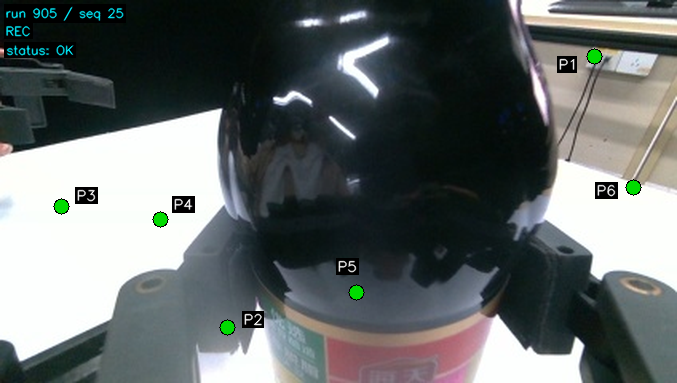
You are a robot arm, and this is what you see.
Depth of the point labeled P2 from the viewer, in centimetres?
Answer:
I'd estimate 7.5 cm.
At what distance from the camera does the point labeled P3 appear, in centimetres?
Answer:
It's 32.4 cm away.
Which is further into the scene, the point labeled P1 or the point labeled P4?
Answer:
The point labeled P1 lies farther out.
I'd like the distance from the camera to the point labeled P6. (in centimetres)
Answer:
39.1 cm from the camera.
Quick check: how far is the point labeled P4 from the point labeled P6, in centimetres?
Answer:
Just about 50.1 cm.
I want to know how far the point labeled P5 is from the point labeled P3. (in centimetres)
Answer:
~37.3 cm
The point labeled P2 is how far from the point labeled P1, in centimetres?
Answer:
approx 144.5 cm
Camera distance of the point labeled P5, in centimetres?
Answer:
It's 5.9 cm away.
